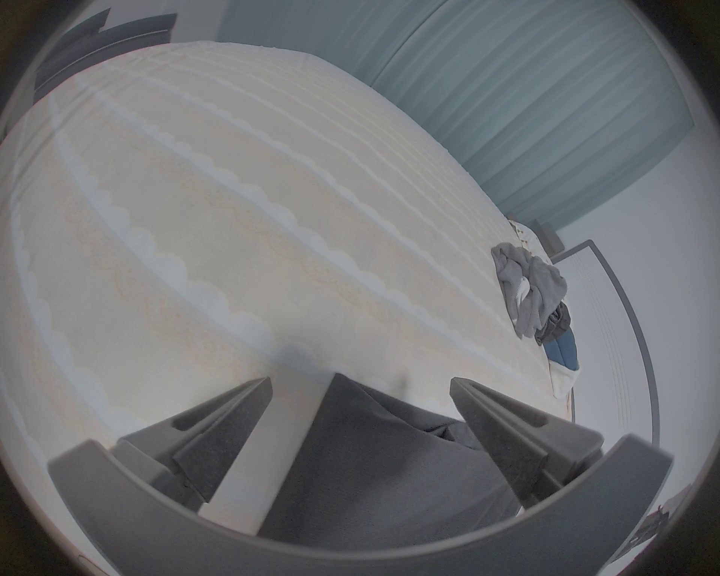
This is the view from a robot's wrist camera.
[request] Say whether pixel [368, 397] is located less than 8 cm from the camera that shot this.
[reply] no
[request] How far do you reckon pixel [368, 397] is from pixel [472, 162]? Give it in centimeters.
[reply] 148.2
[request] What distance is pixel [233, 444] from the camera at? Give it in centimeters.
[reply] 5.3
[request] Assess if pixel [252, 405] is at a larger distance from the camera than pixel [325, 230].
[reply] no
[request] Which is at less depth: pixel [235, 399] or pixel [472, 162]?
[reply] pixel [235, 399]
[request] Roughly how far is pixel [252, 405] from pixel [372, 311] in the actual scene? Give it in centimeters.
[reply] 9.7
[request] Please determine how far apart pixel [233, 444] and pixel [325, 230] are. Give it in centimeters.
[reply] 14.4
